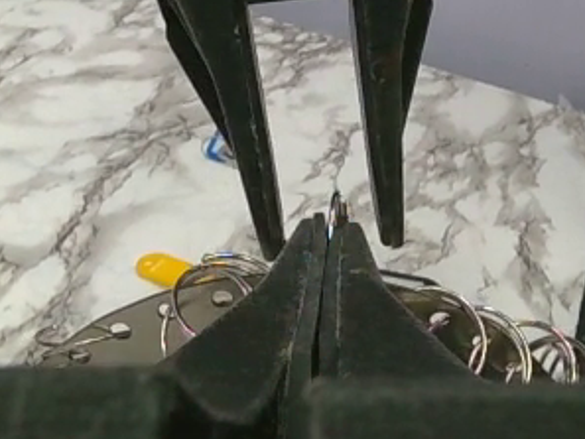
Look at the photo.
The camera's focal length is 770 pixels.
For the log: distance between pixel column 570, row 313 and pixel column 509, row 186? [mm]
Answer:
140 millimetres
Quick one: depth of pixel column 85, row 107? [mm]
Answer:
610 millimetres
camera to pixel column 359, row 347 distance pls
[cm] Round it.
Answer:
9 centimetres
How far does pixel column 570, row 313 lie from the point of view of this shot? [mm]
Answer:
478 millimetres
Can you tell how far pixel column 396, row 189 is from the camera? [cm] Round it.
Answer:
17 centimetres
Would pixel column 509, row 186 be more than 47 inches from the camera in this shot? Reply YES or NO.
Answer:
NO
